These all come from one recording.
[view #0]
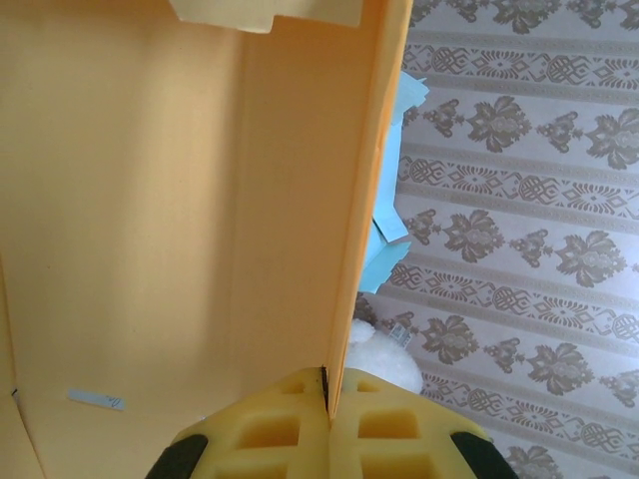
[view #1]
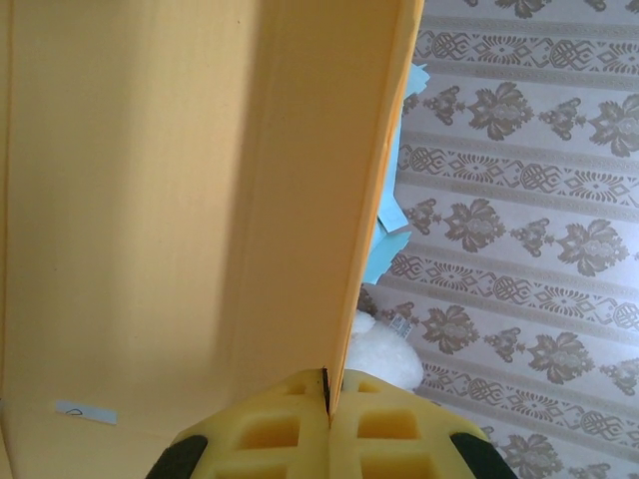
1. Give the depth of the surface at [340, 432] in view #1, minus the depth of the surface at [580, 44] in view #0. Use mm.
-383mm
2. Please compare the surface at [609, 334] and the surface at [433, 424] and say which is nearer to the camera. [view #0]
The surface at [433, 424]
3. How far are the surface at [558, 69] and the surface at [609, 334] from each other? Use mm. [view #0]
322mm
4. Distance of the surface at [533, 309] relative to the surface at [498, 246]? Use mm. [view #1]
90mm
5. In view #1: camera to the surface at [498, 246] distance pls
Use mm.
487mm
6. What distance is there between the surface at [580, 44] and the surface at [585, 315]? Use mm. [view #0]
320mm
